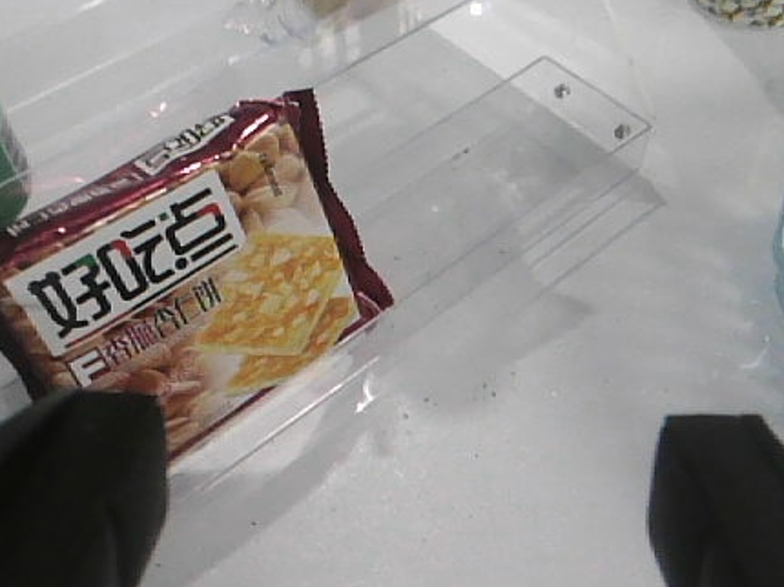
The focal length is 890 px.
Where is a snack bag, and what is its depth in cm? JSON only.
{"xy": [206, 270], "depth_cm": 33.1}
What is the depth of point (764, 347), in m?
0.411
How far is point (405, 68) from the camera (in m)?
0.541
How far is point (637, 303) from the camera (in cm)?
42.9
